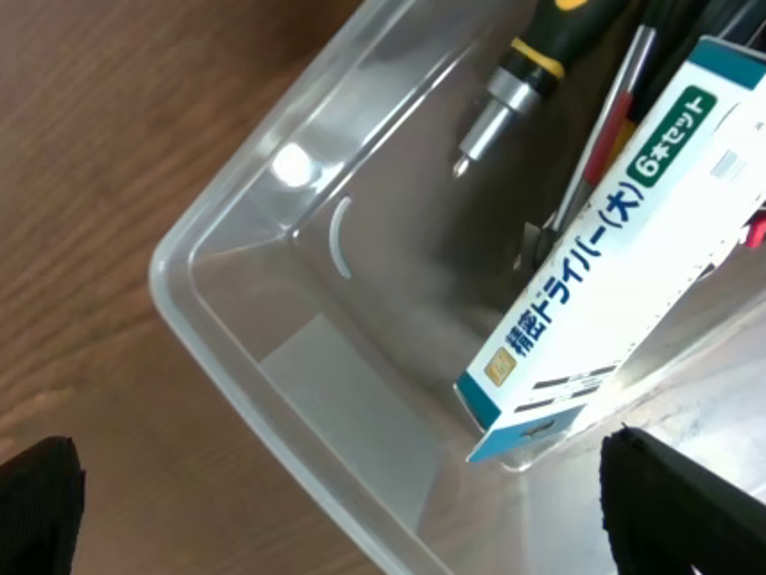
- Which direction and how far sideways to align the fingertips with the container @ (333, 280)? In inches, please. Number only. Count left as positive.
= 0.5
- Report the distance the box @ (732, 128) lies ahead of the fingertips along the gripper's heading. In inches, please. Number only.
= 3.1
- What is the remaining forward travel for the fingers to reach the container? In inches, please. Number only.
= 7.0
- What's the sideways correction so the jaws line up with the box @ (732, 128)? In inches, please. Number only. Positive means left.
= -3.9
- wrist camera vertical offset from the gripper's centerline to the box @ (732, 128)
In inches, please. Number only. Positive means down.
= -1.4
